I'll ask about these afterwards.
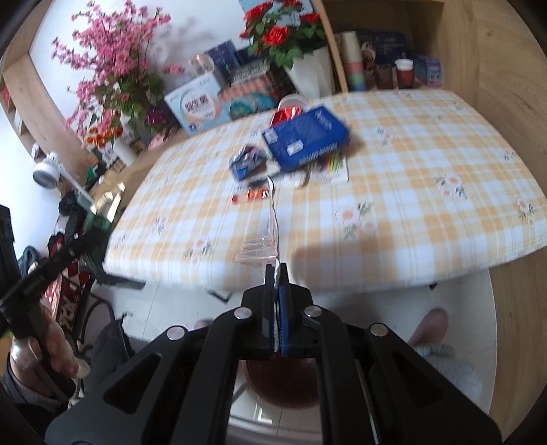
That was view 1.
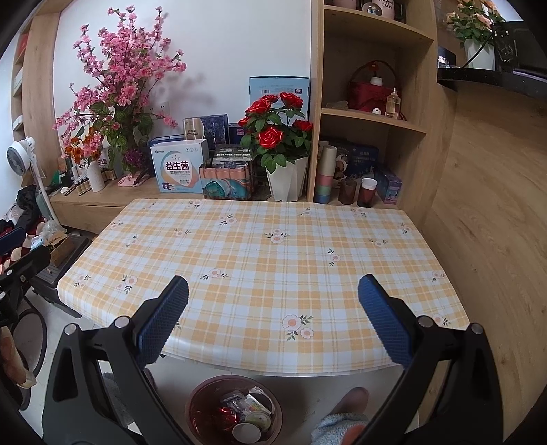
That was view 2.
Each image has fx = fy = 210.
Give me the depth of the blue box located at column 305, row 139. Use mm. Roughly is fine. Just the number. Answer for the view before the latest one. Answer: 371
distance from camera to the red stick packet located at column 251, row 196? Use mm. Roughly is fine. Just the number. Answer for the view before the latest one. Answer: 410
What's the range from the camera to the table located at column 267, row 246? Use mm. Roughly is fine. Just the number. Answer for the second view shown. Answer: 600
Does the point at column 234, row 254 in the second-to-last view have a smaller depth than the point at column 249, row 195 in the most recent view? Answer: yes
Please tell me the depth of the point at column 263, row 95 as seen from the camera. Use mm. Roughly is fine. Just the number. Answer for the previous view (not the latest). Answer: 632
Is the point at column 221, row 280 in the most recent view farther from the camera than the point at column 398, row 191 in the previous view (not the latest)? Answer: yes
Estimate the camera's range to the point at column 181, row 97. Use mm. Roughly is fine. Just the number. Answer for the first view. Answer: 736
